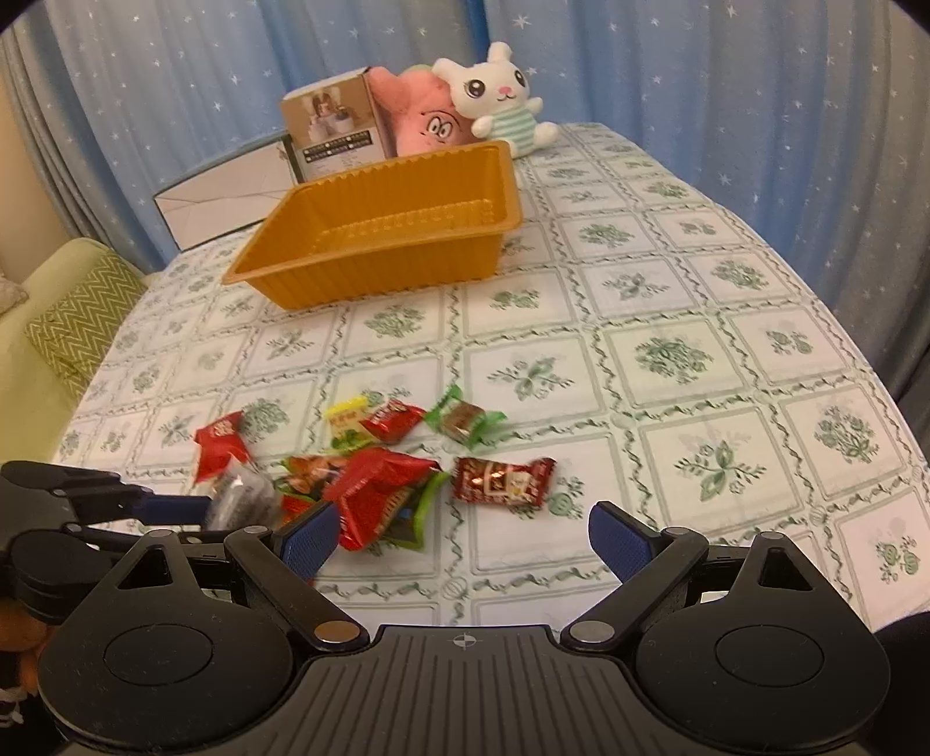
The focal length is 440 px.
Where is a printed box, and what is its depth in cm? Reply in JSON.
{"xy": [334, 134], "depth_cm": 52.6}
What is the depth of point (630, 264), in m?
0.34
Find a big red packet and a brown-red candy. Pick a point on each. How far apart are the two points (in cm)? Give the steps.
Big red packet: pixel (378, 495), depth ≈ 19.6 cm
Brown-red candy: pixel (499, 479), depth ≈ 21.5 cm
Difference across the image ≈ 5.8 cm
Depth difference = 21.5 - 19.6 = 1.9 cm
Distance = √(difference across the image² + depth difference²) = √(5.8² + 1.9²) = 6.1 cm
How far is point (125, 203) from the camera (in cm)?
98.4
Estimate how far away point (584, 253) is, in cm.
36.3
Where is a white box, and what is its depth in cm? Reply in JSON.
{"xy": [221, 197], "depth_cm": 55.7}
